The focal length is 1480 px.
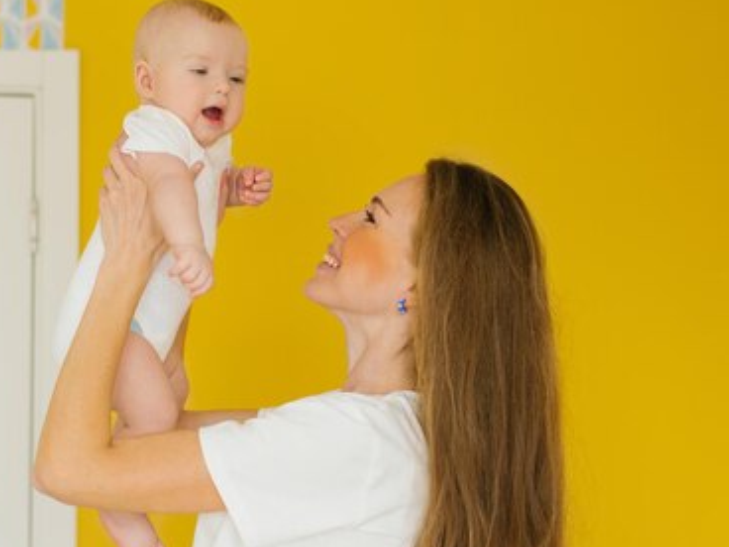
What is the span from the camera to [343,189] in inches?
123

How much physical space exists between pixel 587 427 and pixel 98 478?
5.65 feet

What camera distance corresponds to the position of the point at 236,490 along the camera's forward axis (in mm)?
1673

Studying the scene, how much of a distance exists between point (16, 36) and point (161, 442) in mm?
1632

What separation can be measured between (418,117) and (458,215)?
1.38m

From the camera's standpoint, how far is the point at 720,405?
3.24 meters

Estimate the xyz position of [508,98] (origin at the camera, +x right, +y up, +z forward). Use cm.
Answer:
(31, 38, 322)

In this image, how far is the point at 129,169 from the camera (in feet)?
6.02

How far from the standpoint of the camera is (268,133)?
3.11m

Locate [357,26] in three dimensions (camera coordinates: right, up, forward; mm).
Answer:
(-15, 528, 3169)

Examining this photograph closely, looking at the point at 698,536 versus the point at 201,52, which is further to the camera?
the point at 698,536

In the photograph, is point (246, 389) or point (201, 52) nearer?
point (201, 52)

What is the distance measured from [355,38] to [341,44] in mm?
33

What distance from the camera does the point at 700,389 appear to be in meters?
3.24

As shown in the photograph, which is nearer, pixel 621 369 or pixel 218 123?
pixel 218 123

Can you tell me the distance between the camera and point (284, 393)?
3.08 meters

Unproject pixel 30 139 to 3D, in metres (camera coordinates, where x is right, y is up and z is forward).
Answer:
(-0.70, 0.28, 3.07)

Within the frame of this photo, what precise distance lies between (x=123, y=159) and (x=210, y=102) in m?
0.15

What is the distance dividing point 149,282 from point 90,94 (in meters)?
1.27

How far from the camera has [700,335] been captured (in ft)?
10.6

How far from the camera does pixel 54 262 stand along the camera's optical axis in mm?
3020
